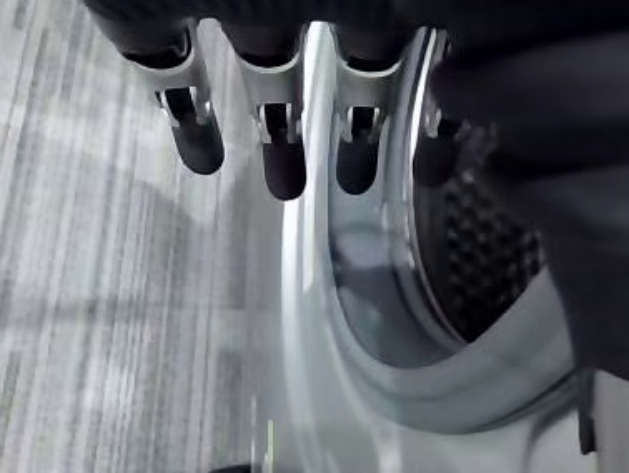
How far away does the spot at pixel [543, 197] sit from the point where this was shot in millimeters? ~57 millimeters
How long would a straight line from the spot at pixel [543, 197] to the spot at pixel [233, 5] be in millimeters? ~57 millimeters
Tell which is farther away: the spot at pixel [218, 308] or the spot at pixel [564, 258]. the spot at pixel [218, 308]
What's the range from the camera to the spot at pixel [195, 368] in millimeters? ~567 millimeters
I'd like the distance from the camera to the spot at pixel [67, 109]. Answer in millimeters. ~651 millimeters
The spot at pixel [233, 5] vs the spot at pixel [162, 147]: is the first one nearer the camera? yes
